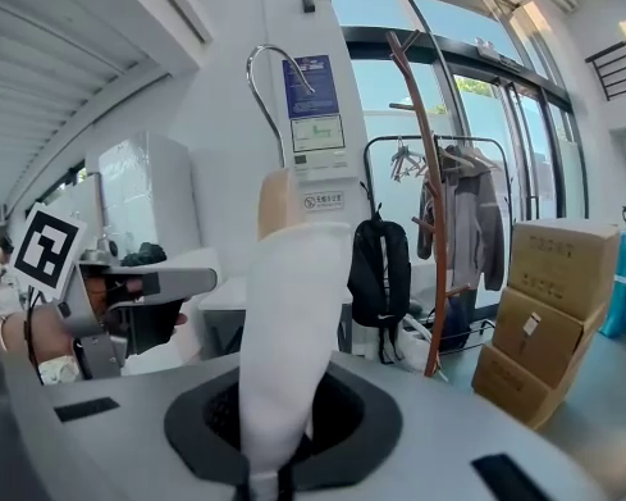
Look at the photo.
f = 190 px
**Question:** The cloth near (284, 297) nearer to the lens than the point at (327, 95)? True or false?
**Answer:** True

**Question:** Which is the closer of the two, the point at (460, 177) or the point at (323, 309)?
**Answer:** The point at (323, 309)

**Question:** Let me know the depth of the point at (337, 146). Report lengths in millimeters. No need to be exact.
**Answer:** Approximately 1043 millimeters

